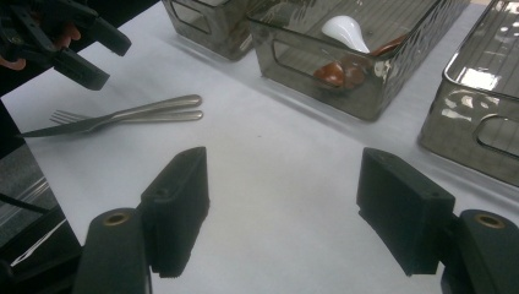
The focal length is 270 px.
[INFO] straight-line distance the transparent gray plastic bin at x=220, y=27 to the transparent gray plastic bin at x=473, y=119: 11 inches
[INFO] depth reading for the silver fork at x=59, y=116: 14 inches
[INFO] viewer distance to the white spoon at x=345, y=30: 13 inches
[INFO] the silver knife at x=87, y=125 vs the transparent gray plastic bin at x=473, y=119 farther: the silver knife
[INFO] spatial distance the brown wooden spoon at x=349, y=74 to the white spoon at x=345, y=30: 5 inches
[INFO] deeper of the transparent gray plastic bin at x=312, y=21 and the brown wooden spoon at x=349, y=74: the transparent gray plastic bin
